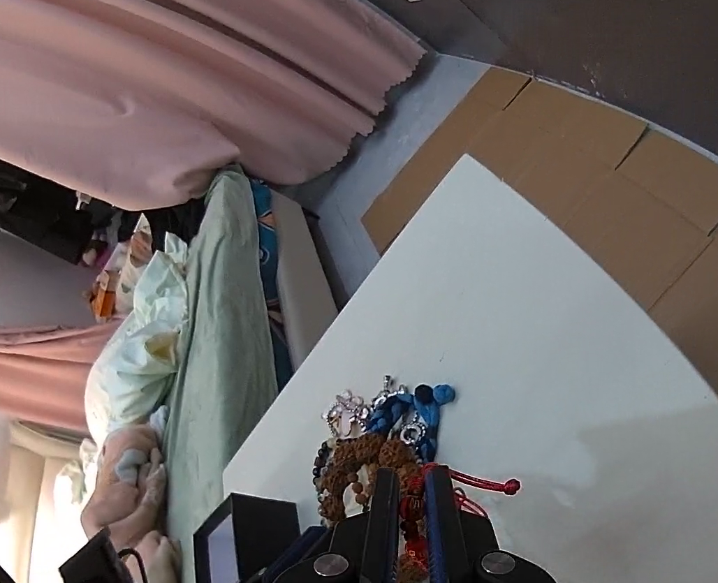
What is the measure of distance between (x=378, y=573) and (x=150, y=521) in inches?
27.65

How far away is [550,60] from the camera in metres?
0.79

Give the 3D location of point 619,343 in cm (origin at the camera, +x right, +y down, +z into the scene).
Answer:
(10.9, 1.8, 15.7)

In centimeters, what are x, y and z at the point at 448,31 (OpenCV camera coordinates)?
(24.0, -81.8, 113.4)

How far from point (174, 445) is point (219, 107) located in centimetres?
116.9

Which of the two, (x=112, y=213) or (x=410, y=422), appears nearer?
(x=410, y=422)

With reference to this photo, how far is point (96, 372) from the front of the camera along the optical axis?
1.58 meters

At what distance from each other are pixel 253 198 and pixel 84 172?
2.125 feet

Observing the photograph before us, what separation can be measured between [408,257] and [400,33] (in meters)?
1.40

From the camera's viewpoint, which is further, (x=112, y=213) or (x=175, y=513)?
(x=112, y=213)

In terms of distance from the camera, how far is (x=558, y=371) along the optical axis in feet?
0.59

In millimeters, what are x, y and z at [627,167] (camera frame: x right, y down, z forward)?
(474, -250, 656)

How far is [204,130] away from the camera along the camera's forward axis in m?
1.42

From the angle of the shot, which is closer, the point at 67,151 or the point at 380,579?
the point at 380,579

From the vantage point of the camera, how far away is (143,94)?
1.29 m

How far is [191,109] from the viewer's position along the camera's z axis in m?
1.38

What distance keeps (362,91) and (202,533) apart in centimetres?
149.4

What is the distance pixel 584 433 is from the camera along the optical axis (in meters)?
0.15

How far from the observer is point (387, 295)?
1.041 ft

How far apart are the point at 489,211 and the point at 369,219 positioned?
3.669 feet

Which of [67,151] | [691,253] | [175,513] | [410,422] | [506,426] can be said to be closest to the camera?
[506,426]

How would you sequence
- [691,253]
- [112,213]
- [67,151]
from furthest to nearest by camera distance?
[112,213] > [67,151] > [691,253]

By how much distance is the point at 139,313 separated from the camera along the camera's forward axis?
3.892 ft
